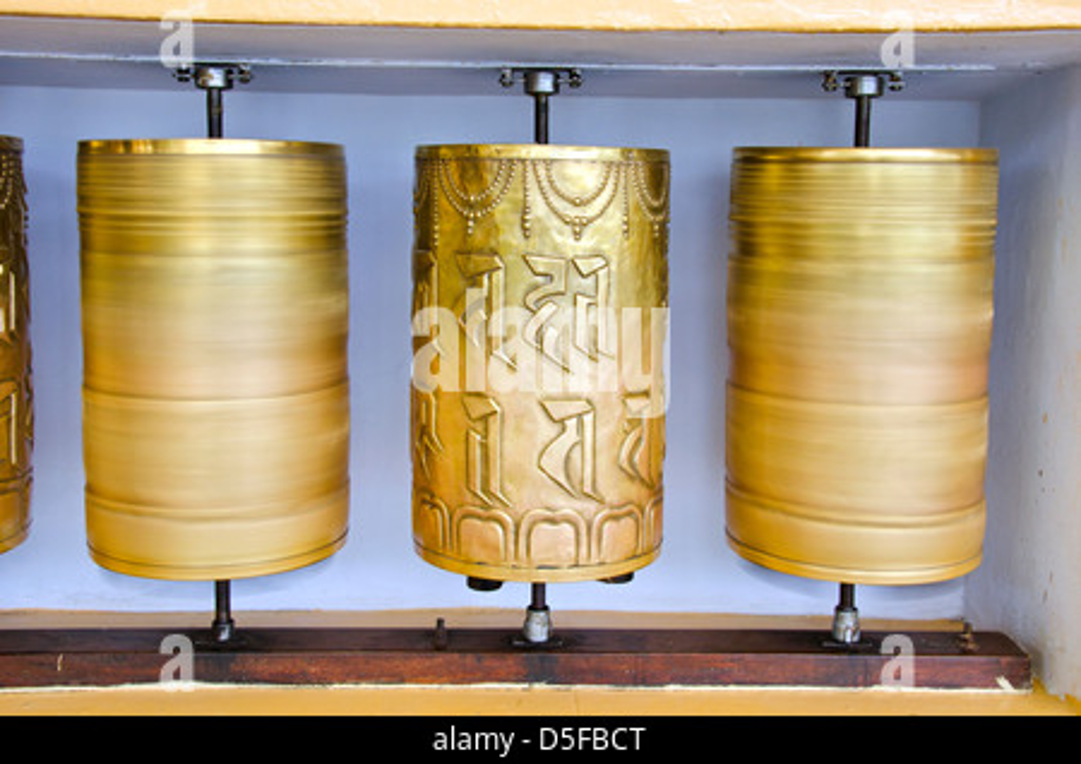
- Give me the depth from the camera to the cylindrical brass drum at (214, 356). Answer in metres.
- ~1.865m
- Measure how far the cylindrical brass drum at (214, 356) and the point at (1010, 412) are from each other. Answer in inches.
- ~32.4in
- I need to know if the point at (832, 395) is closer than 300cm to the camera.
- yes
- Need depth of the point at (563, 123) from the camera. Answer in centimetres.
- ~214.2cm
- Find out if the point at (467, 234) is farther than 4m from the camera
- no
